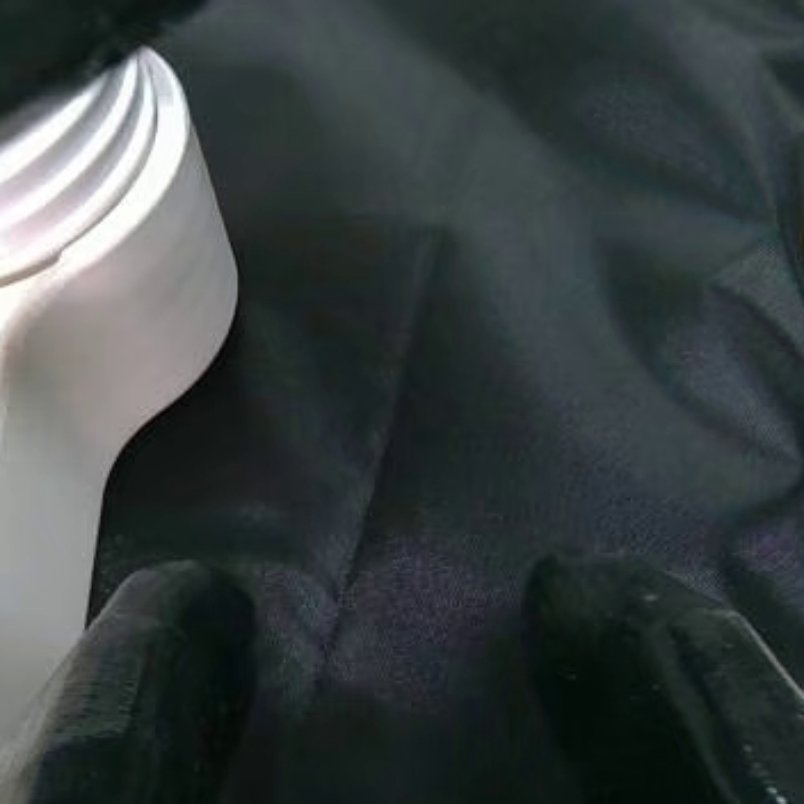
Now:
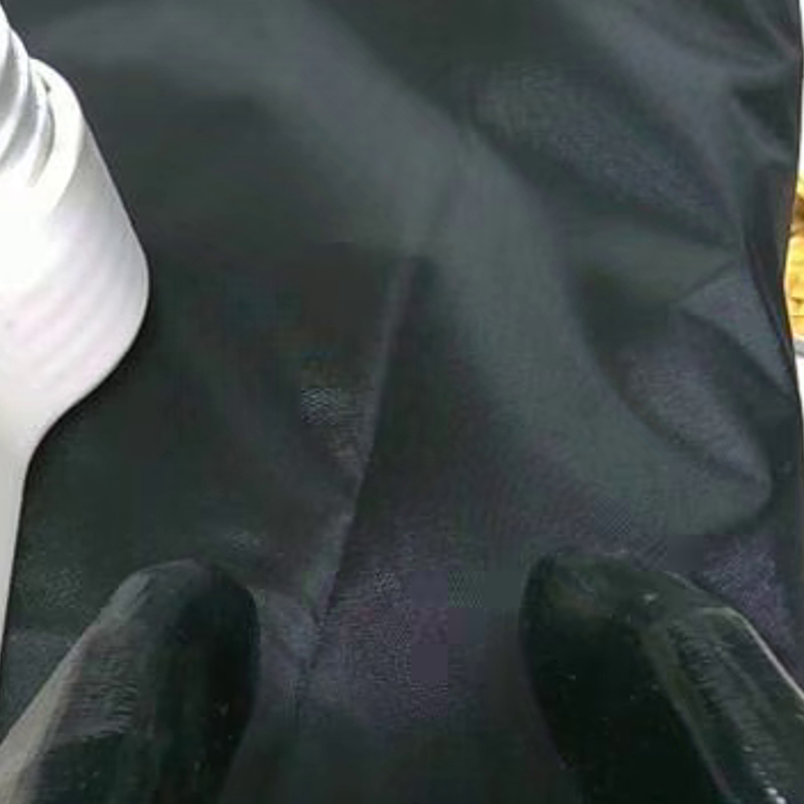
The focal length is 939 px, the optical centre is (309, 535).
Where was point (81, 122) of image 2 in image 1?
moved
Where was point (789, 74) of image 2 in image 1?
out of view
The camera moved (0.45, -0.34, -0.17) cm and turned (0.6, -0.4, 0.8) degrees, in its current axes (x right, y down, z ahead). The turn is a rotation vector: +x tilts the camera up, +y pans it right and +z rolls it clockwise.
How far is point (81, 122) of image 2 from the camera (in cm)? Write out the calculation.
In image 1: it moved, so can't triangulate
Estimated depth: about 12.5 cm
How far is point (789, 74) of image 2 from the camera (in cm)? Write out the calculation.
In image 1: out of view, so can't triangulate
Estimated depth: about 16.8 cm
